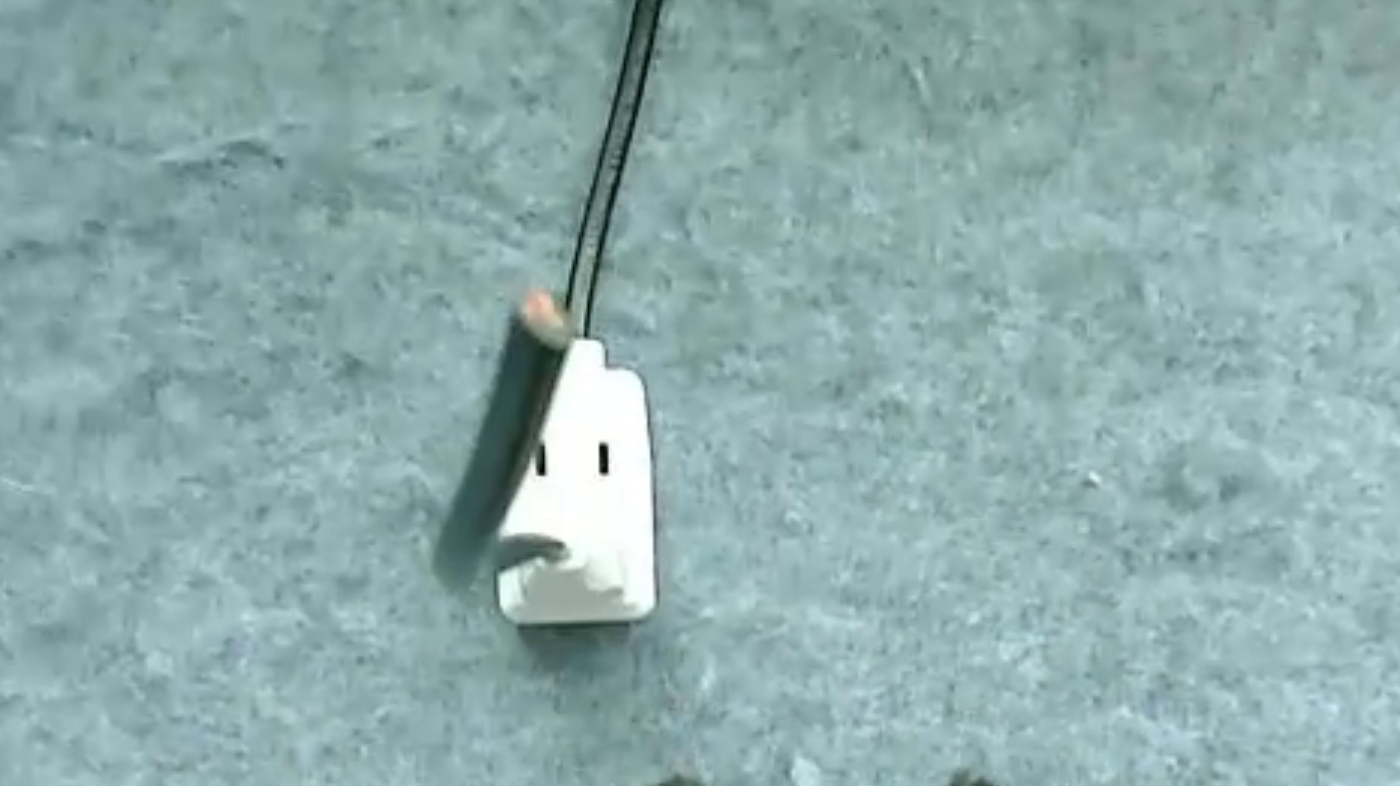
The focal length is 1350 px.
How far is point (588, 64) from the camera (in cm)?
28.5
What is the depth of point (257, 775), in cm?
27.2
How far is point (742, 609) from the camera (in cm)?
27.7
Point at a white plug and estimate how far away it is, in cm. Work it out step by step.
Location: (582, 507)
Edge pixels: (578, 341), (578, 624)
Apparent size = 624 - 341 = 283 px
True size ≈ 5.6 cm
Distance = focal length × true size / apparent size = 1350 × 5.6 / 283 = 26.7 cm
